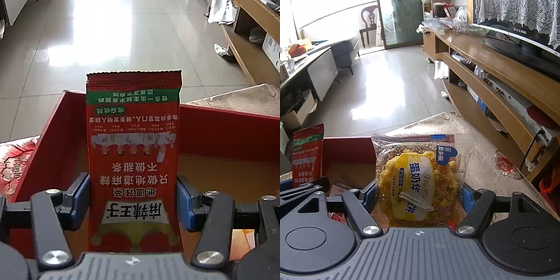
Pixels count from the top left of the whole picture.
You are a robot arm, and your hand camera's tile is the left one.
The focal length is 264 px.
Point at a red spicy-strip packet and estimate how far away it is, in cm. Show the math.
Position in the image: (134, 156)
Edge pixels: (89, 162), (177, 162)
Size in the image = 177 - 89 = 88 px
Actual size: about 4.8 cm
Depth = focal length * actual size / size in the image = 264 * 4.8 / 88 = 14.4 cm
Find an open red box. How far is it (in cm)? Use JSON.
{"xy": [232, 127], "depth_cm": 25.8}
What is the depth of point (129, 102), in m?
0.148
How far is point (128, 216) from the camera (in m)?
0.132
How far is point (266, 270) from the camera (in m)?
0.051
